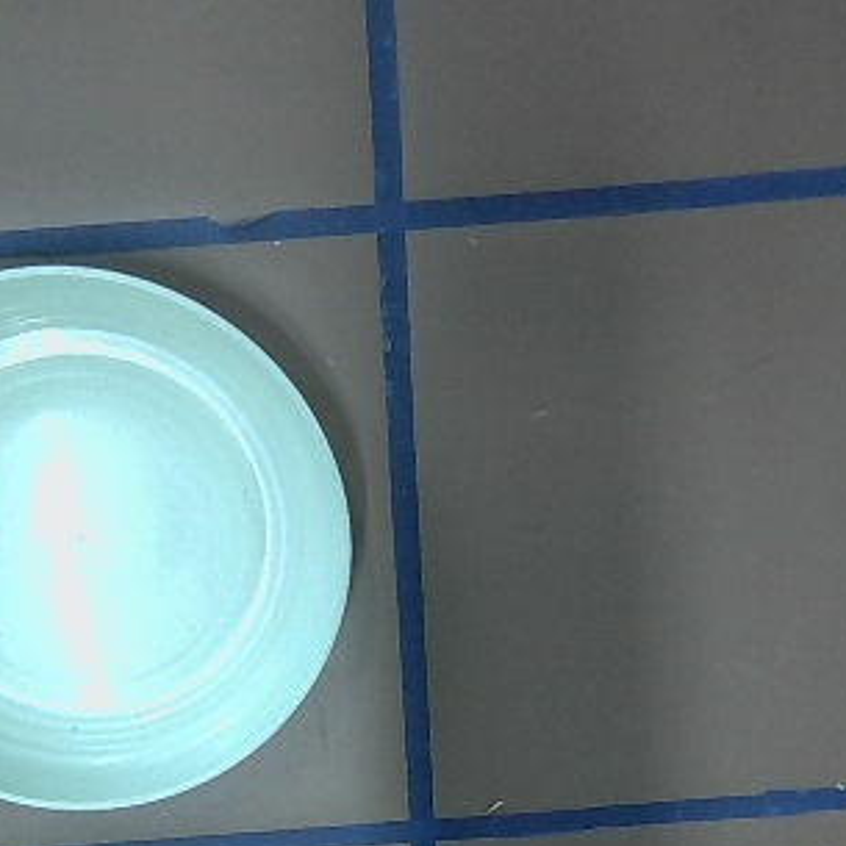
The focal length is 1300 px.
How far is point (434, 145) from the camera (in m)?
0.448
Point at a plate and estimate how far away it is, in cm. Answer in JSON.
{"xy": [70, 520], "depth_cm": 47.4}
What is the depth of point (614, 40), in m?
0.440
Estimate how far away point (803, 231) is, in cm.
45.8
